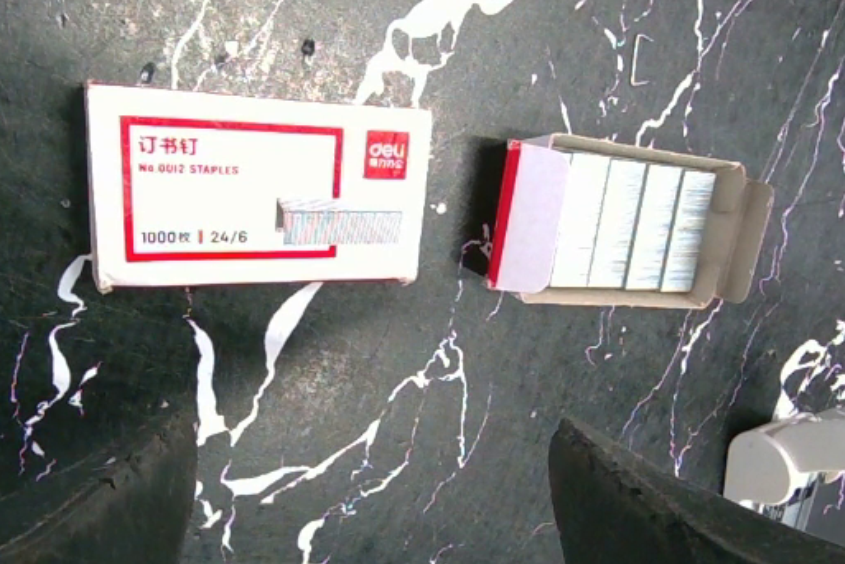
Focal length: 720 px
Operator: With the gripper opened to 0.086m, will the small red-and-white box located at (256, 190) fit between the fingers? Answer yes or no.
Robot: Yes.
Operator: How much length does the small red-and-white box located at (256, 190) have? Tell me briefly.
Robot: From one end to the other, the small red-and-white box located at (256, 190) is roughly 0.068m.
